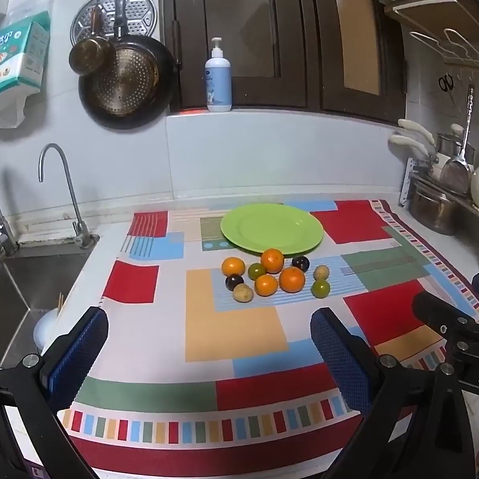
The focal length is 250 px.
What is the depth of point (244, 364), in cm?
26.1
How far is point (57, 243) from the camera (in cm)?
55.6
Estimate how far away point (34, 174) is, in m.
0.537
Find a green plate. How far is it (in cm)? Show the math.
Pixel: (257, 228)
Edges: (220, 225), (323, 232)
Span in pixels = sqrt((323 - 220)**2 + (232 - 225)**2) = 103 px
Physical span ~ 22.0 cm
Distance = focal length * physical span / span in pixels = 250 * 22.0 / 103 = 53.4 cm
